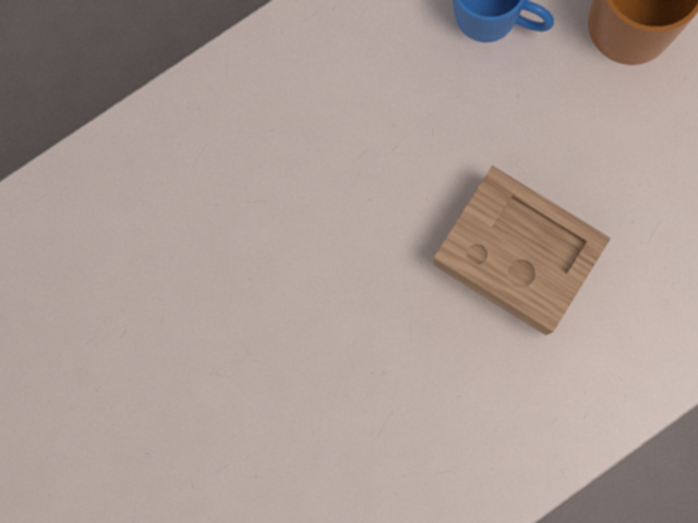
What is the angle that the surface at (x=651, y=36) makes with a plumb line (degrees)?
1 deg
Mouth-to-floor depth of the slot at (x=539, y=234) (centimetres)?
1.4cm
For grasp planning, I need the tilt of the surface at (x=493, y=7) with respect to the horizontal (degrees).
0 deg
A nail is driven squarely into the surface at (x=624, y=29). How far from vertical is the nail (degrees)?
89 deg
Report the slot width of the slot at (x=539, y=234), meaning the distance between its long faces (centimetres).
3.7cm
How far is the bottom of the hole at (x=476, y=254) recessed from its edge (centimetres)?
0.6cm
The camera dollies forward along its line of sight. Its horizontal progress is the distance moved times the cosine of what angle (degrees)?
82 deg
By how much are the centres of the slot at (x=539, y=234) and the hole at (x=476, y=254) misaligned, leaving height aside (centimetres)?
6.2cm
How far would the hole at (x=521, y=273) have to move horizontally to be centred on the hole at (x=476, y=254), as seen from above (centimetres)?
4.5cm
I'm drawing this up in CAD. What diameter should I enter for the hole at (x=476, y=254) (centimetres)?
2.0cm
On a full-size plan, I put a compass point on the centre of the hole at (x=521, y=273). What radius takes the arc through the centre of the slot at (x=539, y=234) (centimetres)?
4.1cm
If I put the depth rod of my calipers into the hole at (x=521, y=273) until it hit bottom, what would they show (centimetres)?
0.7cm
